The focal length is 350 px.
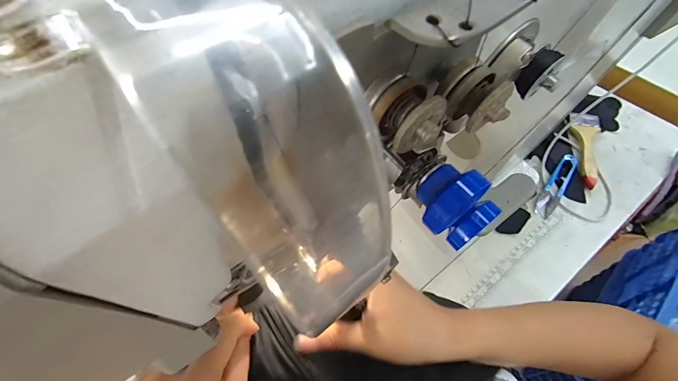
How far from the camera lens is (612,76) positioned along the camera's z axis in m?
0.670

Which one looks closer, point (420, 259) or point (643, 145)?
point (420, 259)

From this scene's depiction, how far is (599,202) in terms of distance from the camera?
1.658 feet

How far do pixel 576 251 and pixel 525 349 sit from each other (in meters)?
0.275

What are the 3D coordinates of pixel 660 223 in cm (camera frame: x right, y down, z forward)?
(47.6, 4.9, 51.7)

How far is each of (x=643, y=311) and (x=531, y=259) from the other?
41.8cm

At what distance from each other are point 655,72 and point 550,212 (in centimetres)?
76.2

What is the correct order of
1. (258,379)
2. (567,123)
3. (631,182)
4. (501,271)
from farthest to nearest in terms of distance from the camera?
(567,123) → (631,182) → (501,271) → (258,379)

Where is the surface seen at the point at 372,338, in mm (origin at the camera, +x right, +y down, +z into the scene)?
(23, 105, 247)

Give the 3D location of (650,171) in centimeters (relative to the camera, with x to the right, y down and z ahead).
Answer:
(47.6, -2.8, 53.4)

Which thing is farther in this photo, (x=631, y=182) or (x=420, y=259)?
(x=631, y=182)

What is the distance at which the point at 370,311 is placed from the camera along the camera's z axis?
9.92 inches

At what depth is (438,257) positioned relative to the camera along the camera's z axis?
0.462 m

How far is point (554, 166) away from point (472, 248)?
209mm

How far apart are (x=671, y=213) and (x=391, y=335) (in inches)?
20.86

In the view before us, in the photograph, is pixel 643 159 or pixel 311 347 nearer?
pixel 311 347

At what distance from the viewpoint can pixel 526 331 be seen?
10.72 inches

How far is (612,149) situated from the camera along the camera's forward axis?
55.9cm

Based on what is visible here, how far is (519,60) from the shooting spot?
0.131 meters

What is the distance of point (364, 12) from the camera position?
76 millimetres

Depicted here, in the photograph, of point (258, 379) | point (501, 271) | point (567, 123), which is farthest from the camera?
point (567, 123)

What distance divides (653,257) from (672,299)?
14.9cm

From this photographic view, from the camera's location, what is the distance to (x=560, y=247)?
1.573 ft
